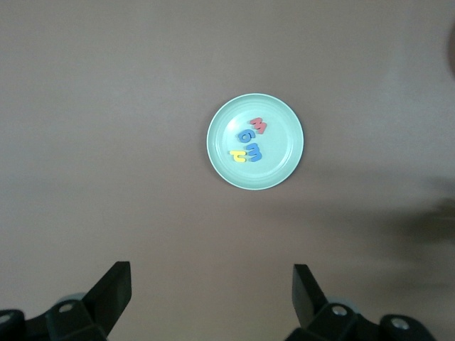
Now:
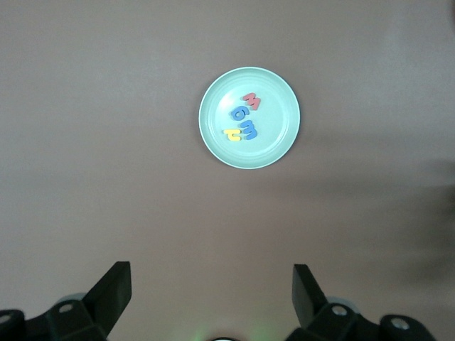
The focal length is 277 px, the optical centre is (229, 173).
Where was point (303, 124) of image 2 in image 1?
[306, 150]
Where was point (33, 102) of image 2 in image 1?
[51, 113]
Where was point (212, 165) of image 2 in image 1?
[216, 184]
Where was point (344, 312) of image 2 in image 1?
on the gripper
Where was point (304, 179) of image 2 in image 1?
[305, 203]
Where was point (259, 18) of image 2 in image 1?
[270, 50]
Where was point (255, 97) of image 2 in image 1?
[262, 122]
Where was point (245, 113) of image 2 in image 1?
[251, 136]
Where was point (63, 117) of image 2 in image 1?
[78, 129]
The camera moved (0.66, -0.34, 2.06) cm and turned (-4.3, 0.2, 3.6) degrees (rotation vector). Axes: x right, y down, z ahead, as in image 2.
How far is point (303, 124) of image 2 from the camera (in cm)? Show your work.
Same point in image 1: (306, 150)
Lens distortion: small
Without the rotation = (306, 150) rotated by (4.3, -0.2, -3.6) degrees = (303, 124)
Parallax in x = 303 − 303 = 0 px, too small to triangulate
Depth by eye ≈ 56.6 cm
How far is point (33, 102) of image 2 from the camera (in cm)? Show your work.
Same point in image 1: (51, 113)
Lens distortion: small
Without the rotation = (51, 113) rotated by (4.3, -0.2, -3.6) degrees = (42, 102)
Parallax in x = 42 − 33 = 9 px, too small to triangulate
Depth by eye ≈ 58.2 cm
